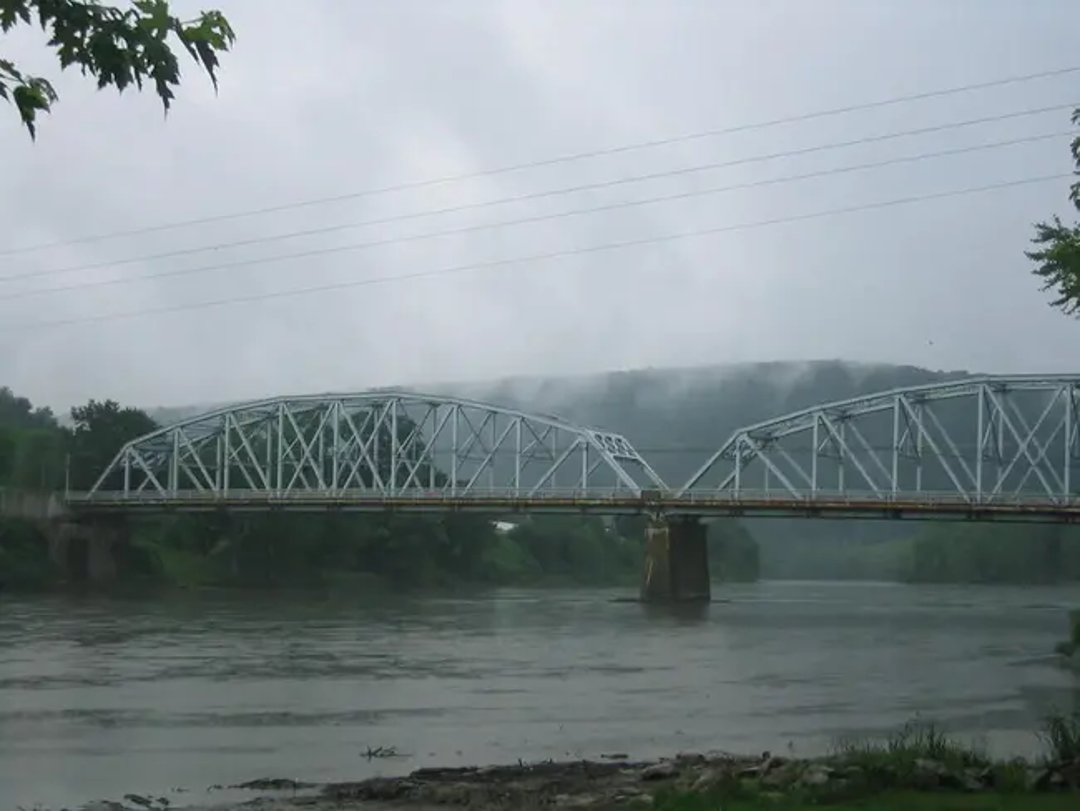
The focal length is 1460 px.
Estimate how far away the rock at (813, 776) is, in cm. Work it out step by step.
Edges: (801, 776), (830, 776)
True size ≈ 34.0 cm
Size in the image = 830 − 801 = 29 px
Depth = focal length × true size ÷ size in the image = 1460 × 34.0 ÷ 29 = 1711.7 cm
